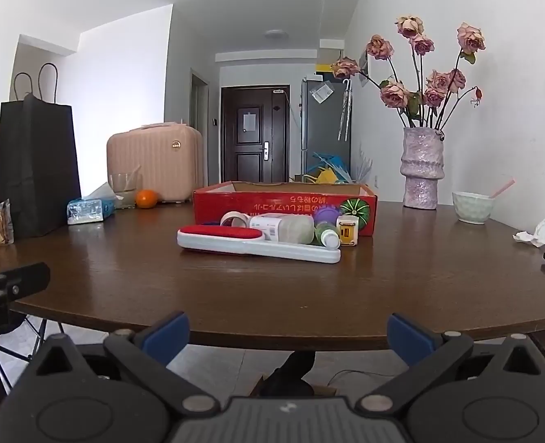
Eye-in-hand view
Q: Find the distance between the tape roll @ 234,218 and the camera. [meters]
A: I'd estimate 0.47 meters.
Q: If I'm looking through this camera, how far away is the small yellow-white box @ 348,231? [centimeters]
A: Close to 45 centimeters.
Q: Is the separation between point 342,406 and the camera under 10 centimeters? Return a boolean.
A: true
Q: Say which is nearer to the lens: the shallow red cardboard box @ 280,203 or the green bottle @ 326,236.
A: That's the green bottle.
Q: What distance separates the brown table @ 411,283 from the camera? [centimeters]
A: Around 31 centimeters.
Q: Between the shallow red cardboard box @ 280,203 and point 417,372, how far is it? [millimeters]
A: About 471 millimeters.
